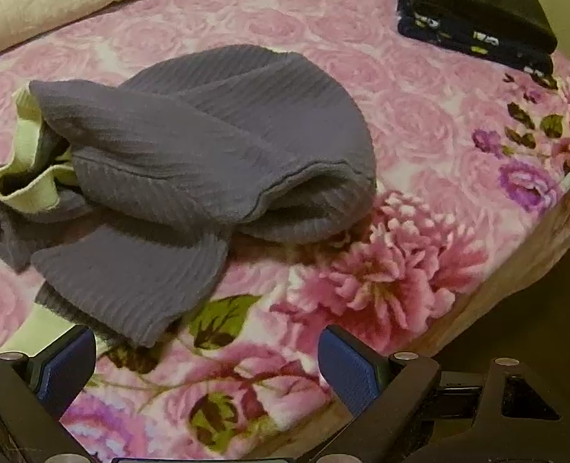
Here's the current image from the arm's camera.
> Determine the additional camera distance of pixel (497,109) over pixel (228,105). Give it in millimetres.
Around 129 millimeters, I think.
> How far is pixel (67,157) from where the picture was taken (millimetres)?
Roughly 441 millimeters.
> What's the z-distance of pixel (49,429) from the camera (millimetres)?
Maybe 62 millimeters.
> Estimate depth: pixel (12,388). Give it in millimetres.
It's roughly 72 millimeters from the lens.
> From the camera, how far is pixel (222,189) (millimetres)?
About 425 millimeters.
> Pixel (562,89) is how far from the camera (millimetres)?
Estimated at 717 millimeters.
